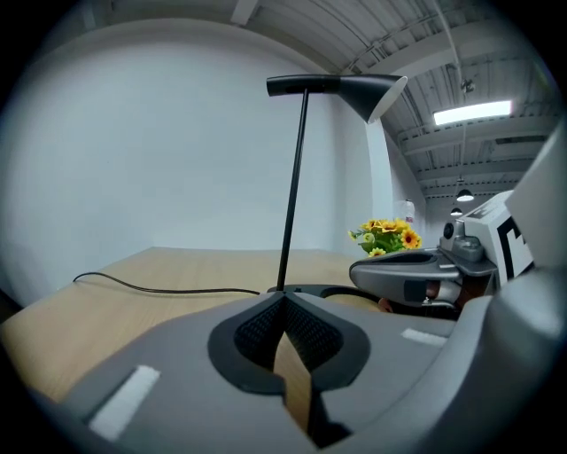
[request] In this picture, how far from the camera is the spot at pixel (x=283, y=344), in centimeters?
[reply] 12.1 centimeters
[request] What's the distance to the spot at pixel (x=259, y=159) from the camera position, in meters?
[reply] 0.731 meters
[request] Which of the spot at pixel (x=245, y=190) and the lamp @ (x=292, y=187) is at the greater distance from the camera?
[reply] The spot at pixel (x=245, y=190)
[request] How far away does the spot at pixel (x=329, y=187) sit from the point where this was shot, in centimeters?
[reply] 103.0 centimeters
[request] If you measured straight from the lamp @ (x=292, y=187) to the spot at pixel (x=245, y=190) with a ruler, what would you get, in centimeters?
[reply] 55.8 centimeters
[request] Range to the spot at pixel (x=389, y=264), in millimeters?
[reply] 104 millimeters
